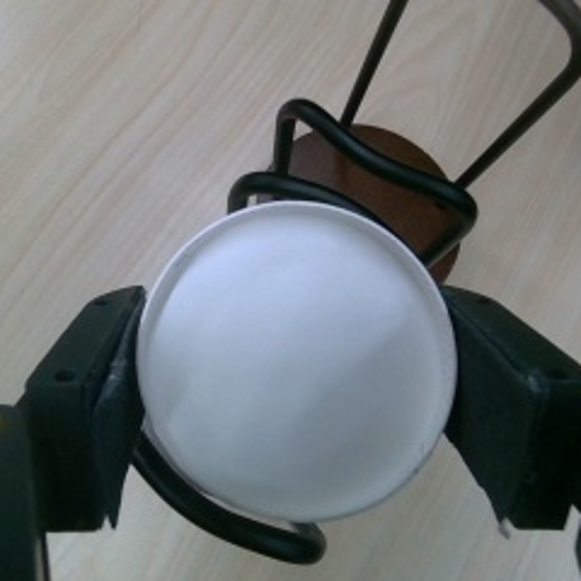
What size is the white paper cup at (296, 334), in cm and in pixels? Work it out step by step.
Real span ≈ 5.1 cm
Edges: (296, 204), (296, 521)
Apparent span = 521 - 204 = 317 px
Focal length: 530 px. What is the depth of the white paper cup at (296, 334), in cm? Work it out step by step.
Distance = focal length · real span / apparent span = 530 · 5.1 / 317 = 8.5 cm
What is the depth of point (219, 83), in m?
0.300
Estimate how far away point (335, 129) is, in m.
0.150
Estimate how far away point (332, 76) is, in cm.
30.4
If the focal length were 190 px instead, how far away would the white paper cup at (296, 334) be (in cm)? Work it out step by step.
Distance = focal length · real span / apparent span = 190 · 5.1 / 317 = 3.1 cm
